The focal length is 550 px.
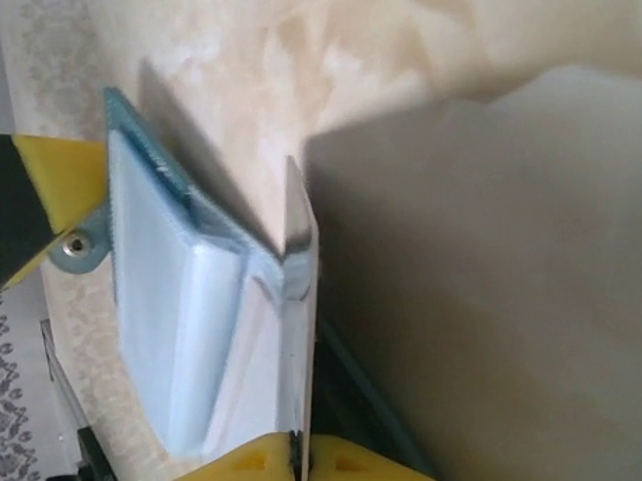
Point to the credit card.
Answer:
(295, 295)

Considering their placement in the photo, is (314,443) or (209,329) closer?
(314,443)

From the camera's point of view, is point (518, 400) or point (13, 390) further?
point (13, 390)

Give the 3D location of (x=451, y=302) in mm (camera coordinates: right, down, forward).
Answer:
(20, 10, 86)

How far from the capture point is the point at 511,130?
0.237ft

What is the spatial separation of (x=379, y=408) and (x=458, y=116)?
0.184 feet

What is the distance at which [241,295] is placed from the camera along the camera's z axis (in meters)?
0.140

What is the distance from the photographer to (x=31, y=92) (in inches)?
14.86

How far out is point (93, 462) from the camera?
409 millimetres

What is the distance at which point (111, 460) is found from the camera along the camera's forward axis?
392mm

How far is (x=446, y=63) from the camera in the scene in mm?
79

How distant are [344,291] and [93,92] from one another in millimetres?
184

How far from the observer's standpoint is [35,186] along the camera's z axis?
17.9 cm

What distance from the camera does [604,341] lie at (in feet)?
0.218

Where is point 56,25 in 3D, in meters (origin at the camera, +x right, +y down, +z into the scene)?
(-0.134, -0.108, 0.274)

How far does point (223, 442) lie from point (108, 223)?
96 mm

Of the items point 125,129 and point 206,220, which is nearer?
point 206,220
